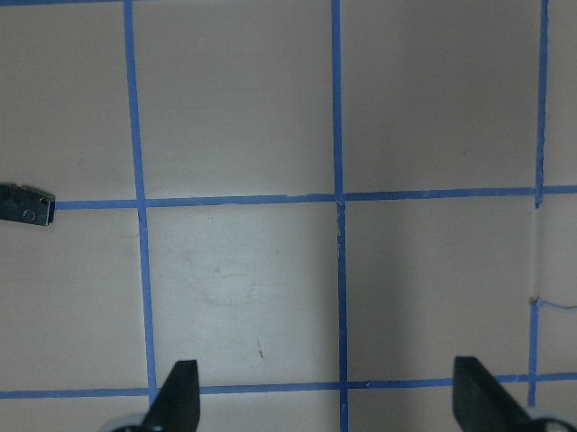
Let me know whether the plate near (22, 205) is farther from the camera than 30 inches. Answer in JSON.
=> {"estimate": false}
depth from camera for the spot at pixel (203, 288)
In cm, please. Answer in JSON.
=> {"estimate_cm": 51.8}
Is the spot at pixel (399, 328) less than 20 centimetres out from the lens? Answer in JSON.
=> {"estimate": false}
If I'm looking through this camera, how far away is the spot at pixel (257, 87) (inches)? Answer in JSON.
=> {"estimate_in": 19.5}
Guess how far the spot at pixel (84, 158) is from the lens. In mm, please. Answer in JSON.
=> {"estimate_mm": 500}
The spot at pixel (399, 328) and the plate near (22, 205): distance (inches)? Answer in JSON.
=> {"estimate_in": 18.9}
